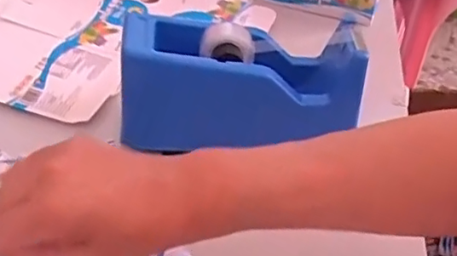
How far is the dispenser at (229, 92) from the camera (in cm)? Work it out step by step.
Endpoints: (122, 78), (360, 108)
Physical size ≈ 20.1 cm
Size in the image = √((360 - 122)² + (108 - 78)²) = 240 px
Focal length ≈ 560 px
Distance from the camera = focal length · physical size / size in the image = 560 · 20.1 / 240 = 46.9 cm
